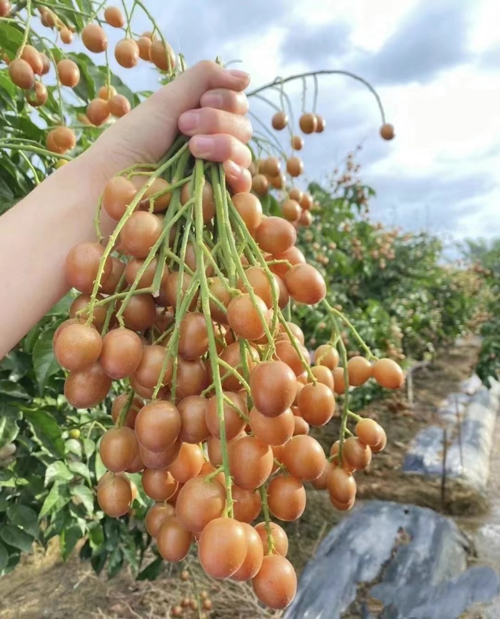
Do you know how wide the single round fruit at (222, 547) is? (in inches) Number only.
0.9

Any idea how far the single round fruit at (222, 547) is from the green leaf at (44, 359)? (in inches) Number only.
13.1

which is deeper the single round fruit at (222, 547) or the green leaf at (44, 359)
green leaf

